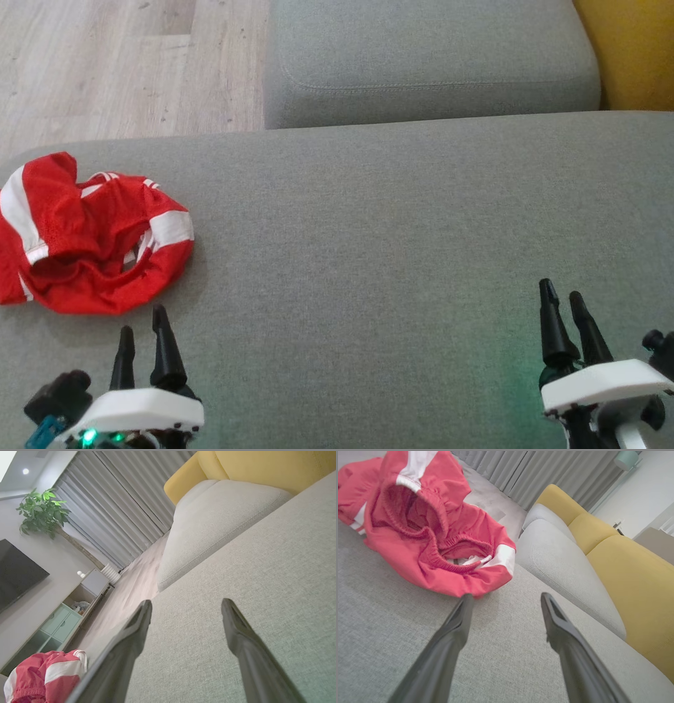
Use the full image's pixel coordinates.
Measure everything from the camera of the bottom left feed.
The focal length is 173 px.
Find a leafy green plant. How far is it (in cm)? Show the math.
Pixel: (42, 510)
Edges: (39, 532), (46, 490)
Apparent size = sqrt((46 - 39)^2 + (532 - 490)^2) = 43 px
Real size: about 70.9 cm
Distance = focal length * real size / apparent size = 173 * 70.9 / 43 = 285.2 cm
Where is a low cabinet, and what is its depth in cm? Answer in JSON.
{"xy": [61, 623], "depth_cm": 205.4}
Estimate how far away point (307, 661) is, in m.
0.141
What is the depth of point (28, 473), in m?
2.821
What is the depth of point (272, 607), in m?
0.194
